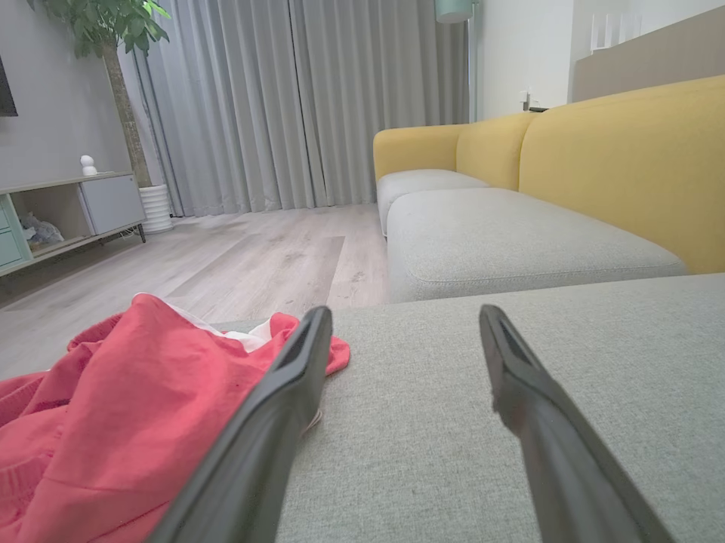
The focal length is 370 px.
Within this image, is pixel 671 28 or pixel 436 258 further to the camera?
pixel 671 28

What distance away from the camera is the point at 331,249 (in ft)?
7.273

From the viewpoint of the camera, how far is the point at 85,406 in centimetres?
18.9

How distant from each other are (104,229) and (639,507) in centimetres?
289.6

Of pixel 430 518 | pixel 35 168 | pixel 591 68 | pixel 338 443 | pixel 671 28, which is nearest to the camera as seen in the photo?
pixel 430 518

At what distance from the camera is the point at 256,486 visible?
0.200 ft

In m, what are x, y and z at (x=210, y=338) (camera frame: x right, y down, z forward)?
(-0.115, 0.052, 0.292)

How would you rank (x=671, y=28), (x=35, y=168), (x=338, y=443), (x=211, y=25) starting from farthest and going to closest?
(x=211, y=25), (x=35, y=168), (x=671, y=28), (x=338, y=443)

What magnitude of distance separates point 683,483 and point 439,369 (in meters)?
0.176

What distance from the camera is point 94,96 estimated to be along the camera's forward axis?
296.8cm

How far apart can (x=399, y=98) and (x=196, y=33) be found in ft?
6.106

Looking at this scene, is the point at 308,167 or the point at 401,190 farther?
the point at 308,167

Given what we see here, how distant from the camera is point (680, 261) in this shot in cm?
64.7

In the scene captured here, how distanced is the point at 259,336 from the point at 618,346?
1.081ft

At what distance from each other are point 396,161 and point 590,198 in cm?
199.7

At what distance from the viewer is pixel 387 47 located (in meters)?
3.417

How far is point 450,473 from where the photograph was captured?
21.0cm

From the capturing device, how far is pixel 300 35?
341.0 cm

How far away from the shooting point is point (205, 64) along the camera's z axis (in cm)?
350.3

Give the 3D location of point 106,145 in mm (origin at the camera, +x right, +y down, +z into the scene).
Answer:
(-1967, -969, 3046)

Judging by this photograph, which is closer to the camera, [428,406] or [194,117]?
[428,406]

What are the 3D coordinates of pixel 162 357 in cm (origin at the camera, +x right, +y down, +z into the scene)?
(-12.5, 5.5, 24.3)

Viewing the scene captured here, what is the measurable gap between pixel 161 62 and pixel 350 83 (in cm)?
168.2
